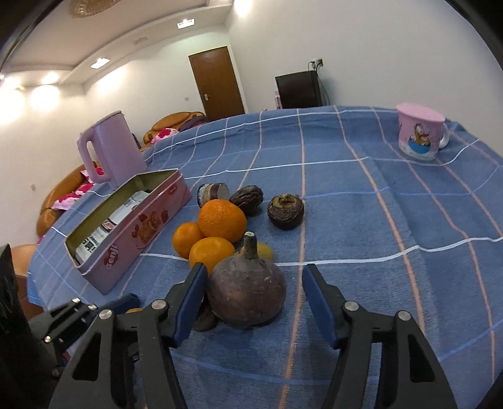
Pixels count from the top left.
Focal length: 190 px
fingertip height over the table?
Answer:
2.0 cm
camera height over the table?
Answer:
12.6 cm
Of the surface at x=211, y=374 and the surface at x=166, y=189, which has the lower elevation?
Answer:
The surface at x=211, y=374
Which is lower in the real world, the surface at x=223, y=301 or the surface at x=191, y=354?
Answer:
The surface at x=191, y=354
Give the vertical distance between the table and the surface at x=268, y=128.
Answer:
2.9 cm
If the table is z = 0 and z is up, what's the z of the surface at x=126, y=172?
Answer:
3.3 cm
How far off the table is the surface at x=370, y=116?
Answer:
4.1 cm
